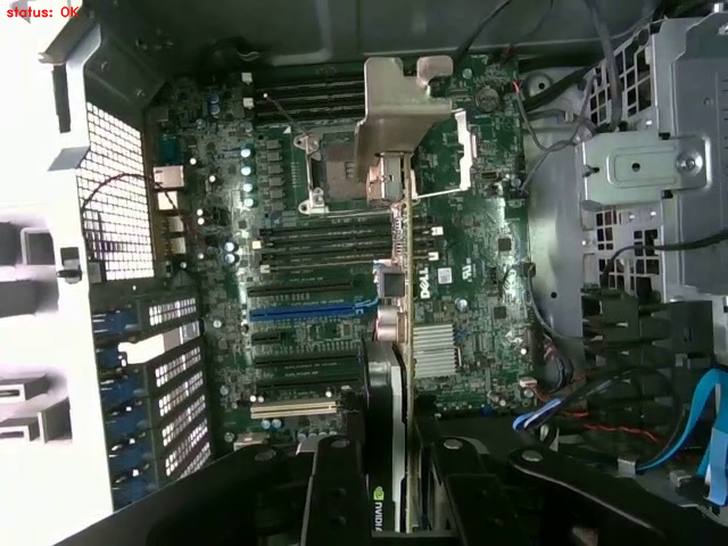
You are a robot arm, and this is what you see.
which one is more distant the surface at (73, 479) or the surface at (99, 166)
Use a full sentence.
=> In terms of distance to the camera, between the surface at (73, 479) and the surface at (99, 166) the larger belongs to the surface at (73, 479).
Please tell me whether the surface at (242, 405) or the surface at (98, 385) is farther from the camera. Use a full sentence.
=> Between the surface at (242, 405) and the surface at (98, 385), the one lying at greater depth is the surface at (242, 405).
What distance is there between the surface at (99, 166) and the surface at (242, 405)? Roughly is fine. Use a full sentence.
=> From the surface at (99, 166) to the surface at (242, 405) it is 22 cm.
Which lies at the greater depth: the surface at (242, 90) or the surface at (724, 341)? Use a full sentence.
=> Of the surface at (242, 90) and the surface at (724, 341), the camera is farther from the surface at (242, 90).
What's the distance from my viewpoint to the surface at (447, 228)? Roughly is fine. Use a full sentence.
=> The surface at (447, 228) appears at a camera distance of 38 cm.
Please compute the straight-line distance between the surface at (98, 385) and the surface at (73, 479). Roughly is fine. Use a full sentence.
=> The actual distance between the surface at (98, 385) and the surface at (73, 479) is close to 25 cm.
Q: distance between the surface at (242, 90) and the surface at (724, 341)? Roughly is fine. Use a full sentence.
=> The estimated distance from the surface at (724, 341) to the surface at (242, 90) is 40 cm.
